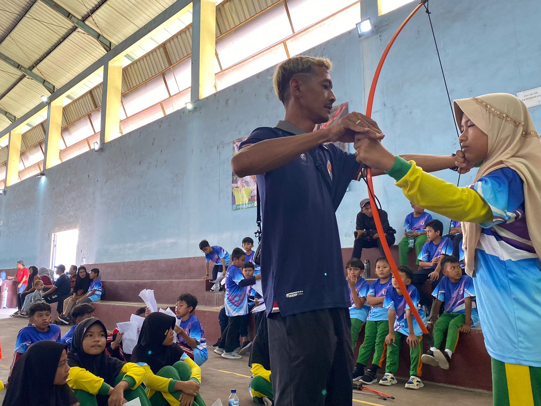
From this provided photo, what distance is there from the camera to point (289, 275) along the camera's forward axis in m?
1.22

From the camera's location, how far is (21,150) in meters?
18.0

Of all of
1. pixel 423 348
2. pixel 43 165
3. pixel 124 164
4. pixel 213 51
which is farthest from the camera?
pixel 43 165

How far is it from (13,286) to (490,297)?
15.7 meters

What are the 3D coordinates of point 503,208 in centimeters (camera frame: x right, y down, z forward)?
(63, 2, 126)

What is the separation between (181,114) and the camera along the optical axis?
31.5ft

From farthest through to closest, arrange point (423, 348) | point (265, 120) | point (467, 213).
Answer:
point (265, 120)
point (423, 348)
point (467, 213)

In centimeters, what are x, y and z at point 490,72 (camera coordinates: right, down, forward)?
(244, -145, 514)

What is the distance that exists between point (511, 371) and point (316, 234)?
24.9 inches

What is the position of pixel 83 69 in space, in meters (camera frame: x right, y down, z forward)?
(-5.30, -3.78, 12.75)

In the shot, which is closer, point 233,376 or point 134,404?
point 134,404

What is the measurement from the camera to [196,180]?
29.5ft

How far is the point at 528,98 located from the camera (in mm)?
4819

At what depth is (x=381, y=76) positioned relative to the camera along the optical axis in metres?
6.20

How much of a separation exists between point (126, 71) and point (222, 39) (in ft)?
12.8

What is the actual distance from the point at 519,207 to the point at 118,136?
11.4 meters

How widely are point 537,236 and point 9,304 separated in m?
16.6

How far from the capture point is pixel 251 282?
5.66 metres

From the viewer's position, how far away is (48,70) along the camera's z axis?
1335cm

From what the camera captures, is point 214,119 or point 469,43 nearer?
point 469,43

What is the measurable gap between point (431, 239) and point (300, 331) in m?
4.07

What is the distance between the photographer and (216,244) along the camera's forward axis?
8.37 meters

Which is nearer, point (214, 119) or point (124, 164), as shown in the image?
point (214, 119)
